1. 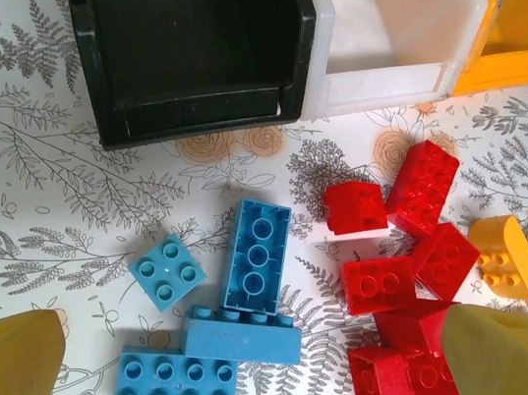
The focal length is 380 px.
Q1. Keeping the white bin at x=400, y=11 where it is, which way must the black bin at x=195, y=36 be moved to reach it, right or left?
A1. Right

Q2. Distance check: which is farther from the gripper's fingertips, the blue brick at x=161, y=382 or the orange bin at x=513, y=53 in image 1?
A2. The orange bin

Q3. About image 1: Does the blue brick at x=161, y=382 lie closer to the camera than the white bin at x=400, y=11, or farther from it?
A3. Closer

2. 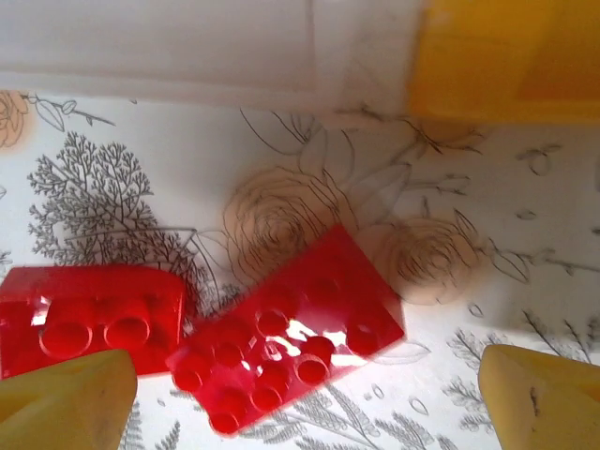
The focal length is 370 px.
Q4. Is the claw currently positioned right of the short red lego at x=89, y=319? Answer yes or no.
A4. Yes

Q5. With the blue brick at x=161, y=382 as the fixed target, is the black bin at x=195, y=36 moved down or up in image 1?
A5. Down

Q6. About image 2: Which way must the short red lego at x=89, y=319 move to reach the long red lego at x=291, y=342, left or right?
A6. Right

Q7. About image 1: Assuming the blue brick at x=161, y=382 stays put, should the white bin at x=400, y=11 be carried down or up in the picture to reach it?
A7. Down

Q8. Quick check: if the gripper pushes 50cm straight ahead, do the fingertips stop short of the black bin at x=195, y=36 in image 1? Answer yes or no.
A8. No

